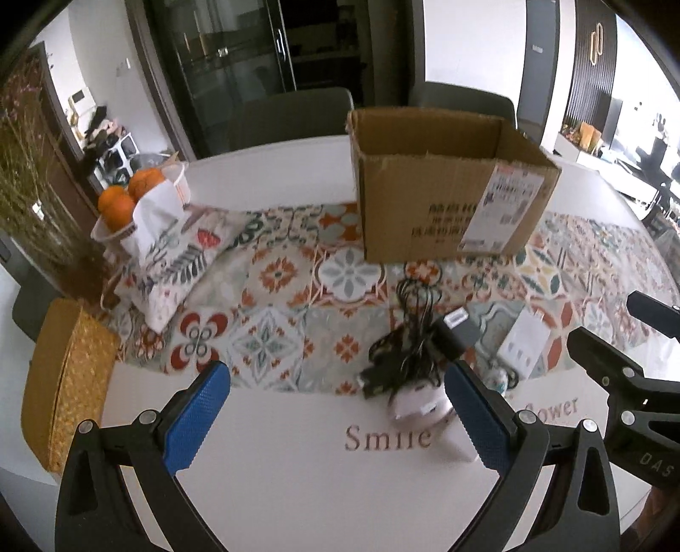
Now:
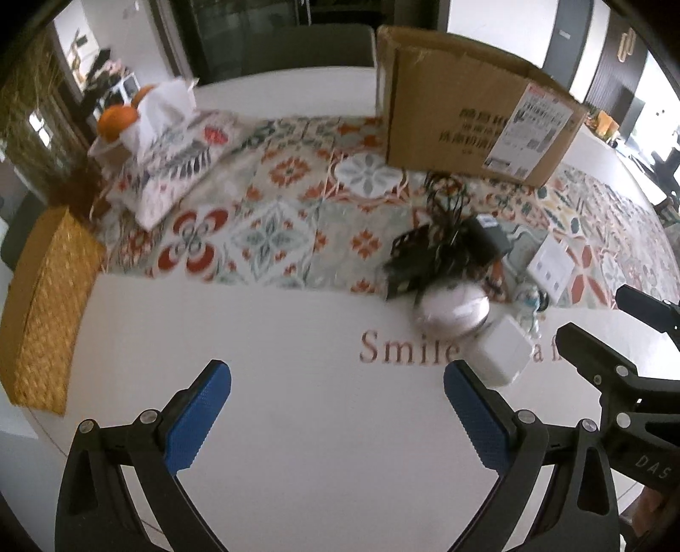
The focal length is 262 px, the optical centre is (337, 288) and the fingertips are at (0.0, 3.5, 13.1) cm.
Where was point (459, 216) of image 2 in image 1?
[428, 319]
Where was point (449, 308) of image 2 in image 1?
[418, 406]
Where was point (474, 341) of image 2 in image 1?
[444, 427]
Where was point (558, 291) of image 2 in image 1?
[530, 366]
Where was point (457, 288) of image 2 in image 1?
[425, 388]
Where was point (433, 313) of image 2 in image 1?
[402, 412]
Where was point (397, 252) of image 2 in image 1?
[373, 360]
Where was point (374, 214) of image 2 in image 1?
[354, 318]
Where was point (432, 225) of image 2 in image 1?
[406, 325]
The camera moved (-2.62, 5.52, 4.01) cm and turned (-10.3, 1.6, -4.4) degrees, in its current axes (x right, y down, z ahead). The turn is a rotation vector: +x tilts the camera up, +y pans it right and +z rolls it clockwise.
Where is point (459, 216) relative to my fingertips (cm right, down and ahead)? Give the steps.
Match in image 1: (428, 319)
Lens distortion: too large to triangulate
Depth by eye ~ 20.2 cm
Right of the camera ~ 10.5 cm
Down from the camera ~ -6.2 cm
Offset = (right, down, depth) - fingertips = (10.5, -6.2, 20.2) - (0.0, 3.5, 13.1) = (10.5, -9.7, 7.1) cm
Between the fingers? no
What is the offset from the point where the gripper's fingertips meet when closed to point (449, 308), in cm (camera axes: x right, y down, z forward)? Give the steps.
Match in image 1: (418, 406)
Lens distortion: large, but it has little effect on this depth
With the camera's turn undone = (418, 406) rotated by (10.3, -1.6, 4.4) degrees = (398, 358)
Disparity in x = 398 - 449 = -51 px
Pixels from centre = 398 - 337 = 61 px
Depth = (focal length * move right - pixels from centre * move ahead) / disparity = (262 * (-2.62) - 61 * 4.01) / (-51) = (-686.44 - 244.61) / (-51) = -931.05 / (-51) = 18.3 cm
Right of the camera ~ 8.4 cm
Down from the camera ~ 1.5 cm
Offset = (right, down, depth) - fingertips = (8.4, 1.5, 18.3) - (0.0, 3.5, 13.1) = (8.4, -2.0, 5.2) cm
Between the fingers? no
